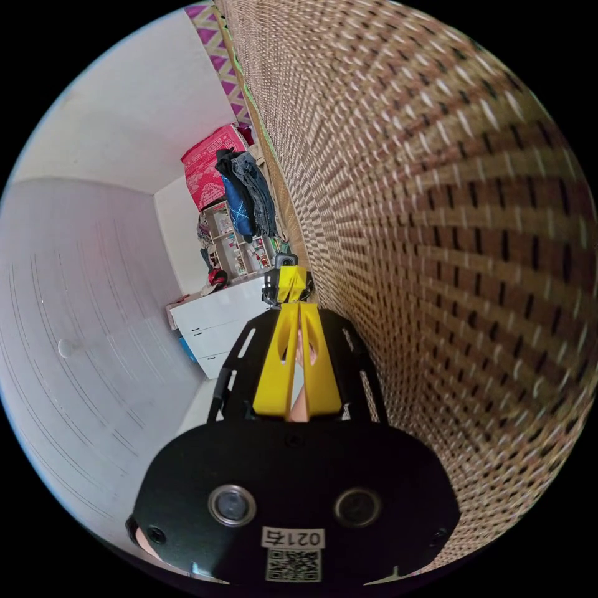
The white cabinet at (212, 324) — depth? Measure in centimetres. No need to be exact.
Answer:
239 centimetres
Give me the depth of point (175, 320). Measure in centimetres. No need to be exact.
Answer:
233 centimetres
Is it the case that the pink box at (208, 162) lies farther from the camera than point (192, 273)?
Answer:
nope
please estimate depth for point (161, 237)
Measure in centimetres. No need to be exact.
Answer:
246 centimetres
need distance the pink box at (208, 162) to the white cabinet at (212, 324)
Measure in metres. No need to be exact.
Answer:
2.27 metres
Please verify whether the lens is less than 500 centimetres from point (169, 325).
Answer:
yep
